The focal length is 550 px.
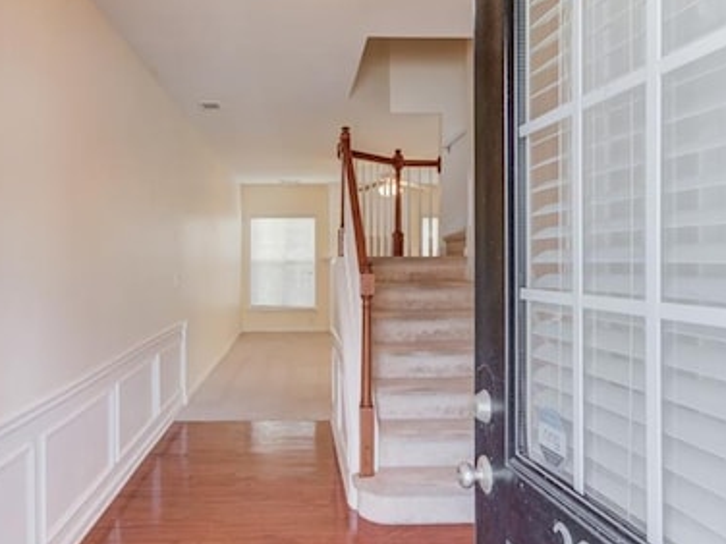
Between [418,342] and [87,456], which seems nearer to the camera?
[87,456]

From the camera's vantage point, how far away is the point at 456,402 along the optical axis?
3.31 meters

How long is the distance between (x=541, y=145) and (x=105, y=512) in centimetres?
288

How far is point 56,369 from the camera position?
2251mm

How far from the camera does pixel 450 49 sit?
4531 mm

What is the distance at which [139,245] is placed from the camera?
11.6 feet

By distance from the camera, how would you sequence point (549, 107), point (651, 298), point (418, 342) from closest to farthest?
point (651, 298) → point (549, 107) → point (418, 342)

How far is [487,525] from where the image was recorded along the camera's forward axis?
1160 mm

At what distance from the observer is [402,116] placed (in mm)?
5547

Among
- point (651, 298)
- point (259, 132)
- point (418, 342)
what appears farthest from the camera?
point (259, 132)

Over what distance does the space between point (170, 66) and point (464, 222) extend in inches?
104

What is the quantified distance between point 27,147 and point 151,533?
1877 mm

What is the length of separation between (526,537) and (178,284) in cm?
417

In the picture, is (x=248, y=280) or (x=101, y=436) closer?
(x=101, y=436)

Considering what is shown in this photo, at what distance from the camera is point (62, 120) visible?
230 cm

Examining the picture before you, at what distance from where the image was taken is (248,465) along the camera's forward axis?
139 inches

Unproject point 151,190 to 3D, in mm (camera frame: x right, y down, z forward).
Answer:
(-1523, -588, 3832)

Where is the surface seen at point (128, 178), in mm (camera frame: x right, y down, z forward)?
(-1444, -574, 3265)

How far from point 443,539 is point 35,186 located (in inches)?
94.7

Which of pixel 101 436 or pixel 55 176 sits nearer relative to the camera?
pixel 55 176

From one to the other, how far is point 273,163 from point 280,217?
247 cm

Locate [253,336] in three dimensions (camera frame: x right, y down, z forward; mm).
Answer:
(-1863, 1082, 9174)

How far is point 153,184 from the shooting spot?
3.88m
